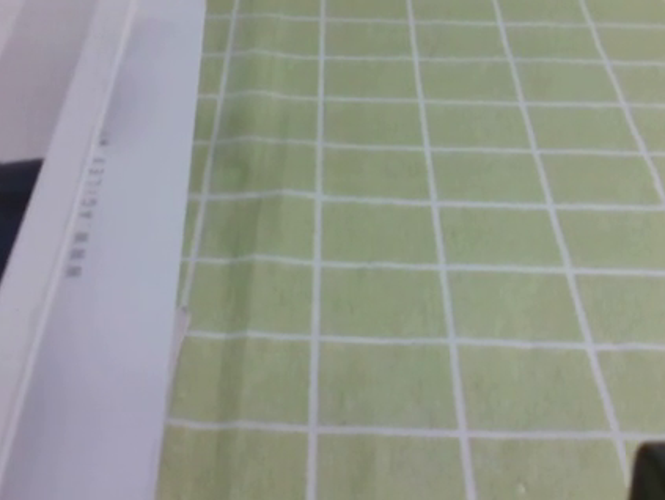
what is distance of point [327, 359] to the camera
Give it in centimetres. 29.8
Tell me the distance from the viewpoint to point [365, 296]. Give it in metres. 0.319
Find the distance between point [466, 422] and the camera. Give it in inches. 11.1
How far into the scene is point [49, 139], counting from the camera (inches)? 7.2
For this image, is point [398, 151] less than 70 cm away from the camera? Yes.
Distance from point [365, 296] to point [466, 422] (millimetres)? 58
